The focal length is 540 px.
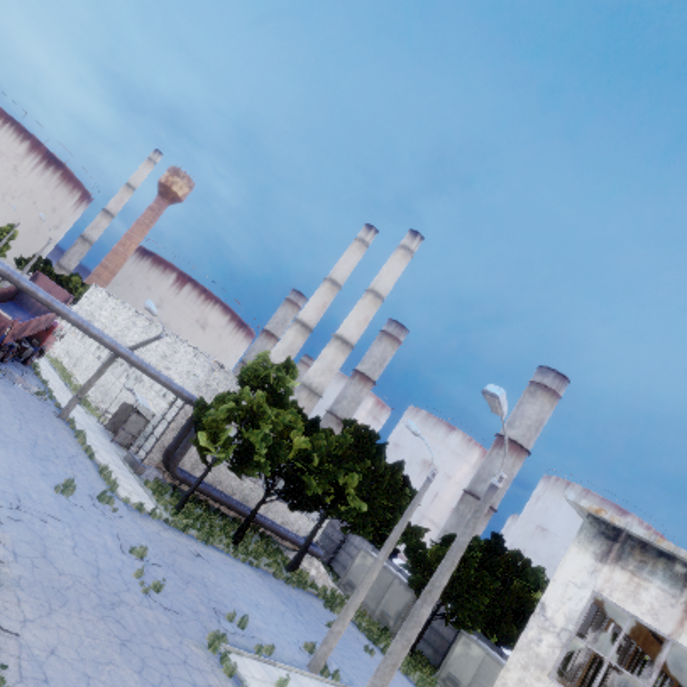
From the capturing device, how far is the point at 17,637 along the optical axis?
10.6 meters

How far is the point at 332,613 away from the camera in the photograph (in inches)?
1300

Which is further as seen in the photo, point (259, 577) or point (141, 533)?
point (259, 577)

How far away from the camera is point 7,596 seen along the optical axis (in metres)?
11.5

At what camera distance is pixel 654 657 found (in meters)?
25.7

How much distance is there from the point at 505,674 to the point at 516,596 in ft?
81.2

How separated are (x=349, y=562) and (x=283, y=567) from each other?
519 inches

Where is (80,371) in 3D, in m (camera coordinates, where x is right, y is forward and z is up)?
(-22.41, 43.11, -2.31)

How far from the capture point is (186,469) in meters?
34.8

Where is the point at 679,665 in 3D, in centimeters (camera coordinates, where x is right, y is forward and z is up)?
(1445, 2776, -1412)

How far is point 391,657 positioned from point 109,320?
39559 millimetres

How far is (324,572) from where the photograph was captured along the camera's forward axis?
38971mm

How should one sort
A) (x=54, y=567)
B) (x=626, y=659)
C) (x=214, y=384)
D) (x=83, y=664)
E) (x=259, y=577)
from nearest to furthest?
(x=83, y=664), (x=54, y=567), (x=626, y=659), (x=259, y=577), (x=214, y=384)

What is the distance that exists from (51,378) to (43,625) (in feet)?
101

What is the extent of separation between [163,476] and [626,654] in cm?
2457

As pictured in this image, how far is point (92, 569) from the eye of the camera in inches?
616

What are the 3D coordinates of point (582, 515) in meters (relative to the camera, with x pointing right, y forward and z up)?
(7.26, 18.85, -5.29)

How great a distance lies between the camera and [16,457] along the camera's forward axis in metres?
19.1

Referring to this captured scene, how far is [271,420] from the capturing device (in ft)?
96.8

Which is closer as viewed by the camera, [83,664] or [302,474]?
[83,664]

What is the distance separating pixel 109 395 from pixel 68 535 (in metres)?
23.8

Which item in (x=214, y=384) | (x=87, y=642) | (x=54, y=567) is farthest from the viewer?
(x=214, y=384)

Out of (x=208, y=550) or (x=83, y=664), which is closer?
(x=83, y=664)
